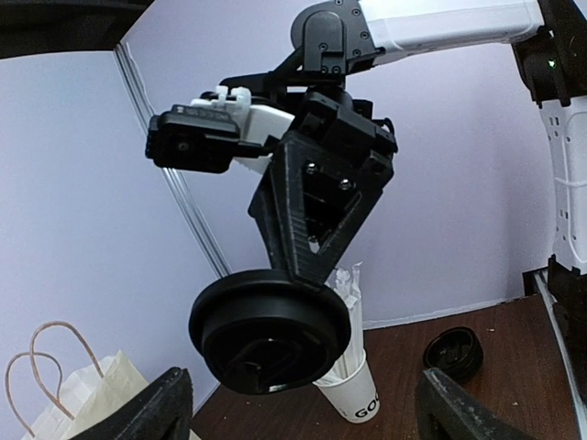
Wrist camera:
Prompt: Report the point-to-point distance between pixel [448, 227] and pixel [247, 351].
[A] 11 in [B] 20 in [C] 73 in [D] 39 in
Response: B

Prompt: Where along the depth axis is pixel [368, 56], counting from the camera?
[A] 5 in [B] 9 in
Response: B

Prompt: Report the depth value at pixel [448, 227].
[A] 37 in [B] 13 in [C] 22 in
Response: C

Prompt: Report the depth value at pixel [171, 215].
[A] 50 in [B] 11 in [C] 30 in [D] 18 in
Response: C

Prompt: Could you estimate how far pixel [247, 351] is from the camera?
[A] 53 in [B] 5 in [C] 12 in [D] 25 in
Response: B

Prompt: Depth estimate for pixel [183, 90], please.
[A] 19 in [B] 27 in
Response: B

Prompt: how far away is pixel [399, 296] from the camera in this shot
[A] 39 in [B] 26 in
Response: B

